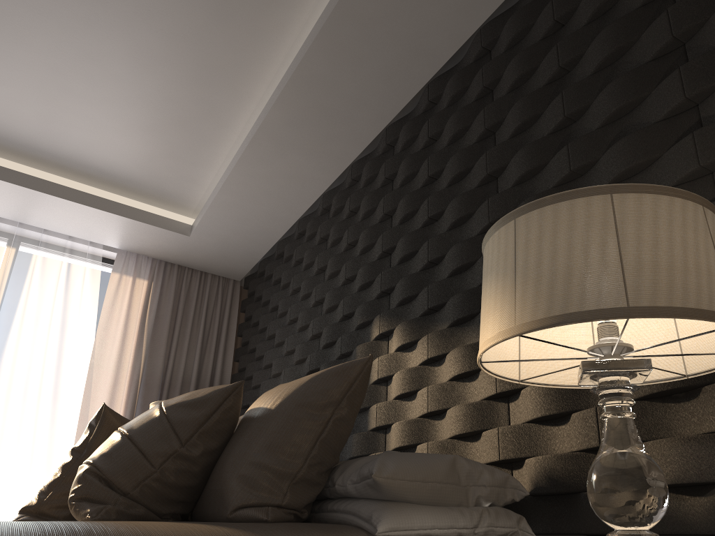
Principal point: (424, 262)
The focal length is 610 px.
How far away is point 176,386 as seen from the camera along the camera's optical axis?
14.7ft

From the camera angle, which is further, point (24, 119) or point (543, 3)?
point (24, 119)

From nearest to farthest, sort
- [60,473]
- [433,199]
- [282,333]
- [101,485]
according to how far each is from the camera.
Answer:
[101,485], [60,473], [433,199], [282,333]

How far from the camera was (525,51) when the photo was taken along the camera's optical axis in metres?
2.20

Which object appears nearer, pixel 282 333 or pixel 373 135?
pixel 373 135

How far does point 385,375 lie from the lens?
258 cm

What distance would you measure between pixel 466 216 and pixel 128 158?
8.11 feet

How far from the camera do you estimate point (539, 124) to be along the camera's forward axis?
6.82 feet

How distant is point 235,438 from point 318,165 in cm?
199

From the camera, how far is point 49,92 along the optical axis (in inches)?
125

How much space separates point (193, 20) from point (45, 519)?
2058 mm

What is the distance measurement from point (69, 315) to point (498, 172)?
339 cm

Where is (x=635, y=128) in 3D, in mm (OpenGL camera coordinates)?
(583, 370, -1705)

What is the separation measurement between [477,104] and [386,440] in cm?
141

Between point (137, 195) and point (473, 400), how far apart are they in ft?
10.2

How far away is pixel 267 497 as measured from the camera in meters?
1.62

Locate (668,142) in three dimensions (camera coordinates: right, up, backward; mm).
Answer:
(626, 306, -1578)

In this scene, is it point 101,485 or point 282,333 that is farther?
point 282,333

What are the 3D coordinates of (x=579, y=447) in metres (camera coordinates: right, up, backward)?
(0.40, -0.48, -1.59)

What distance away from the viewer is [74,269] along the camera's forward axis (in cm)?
428

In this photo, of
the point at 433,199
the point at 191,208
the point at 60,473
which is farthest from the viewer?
the point at 191,208

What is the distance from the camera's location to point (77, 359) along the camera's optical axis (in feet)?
13.6

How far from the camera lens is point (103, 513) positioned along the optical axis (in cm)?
159
